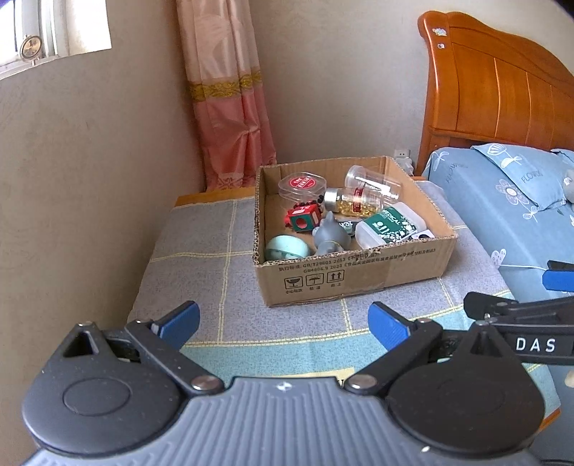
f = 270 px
As the crow flies, the mint-green round case seen at (x=287, y=248) to the red lid seen at (x=302, y=184) is 14cm.
The range from the camera to the red lid seen at (x=302, y=184) is 43cm.
The distance from the camera to point (x=404, y=89) exceeds that to the open cardboard box seen at (x=353, y=274) by 64cm.
From the viewpoint of this photo, point (x=455, y=169) is 79cm away.
The distance between the lens and the mint-green round case seen at (x=287, y=248) is 34cm.
The green label seen at (x=391, y=224) and the grey figurine seen at (x=332, y=237) are 8cm apart.
The depth gap between the red toy block seen at (x=303, y=219) and the farther point (x=479, y=165) is 41cm.
The camera's distance to point (x=276, y=35) is greater than its distance to the green label seen at (x=391, y=224) by 47cm.
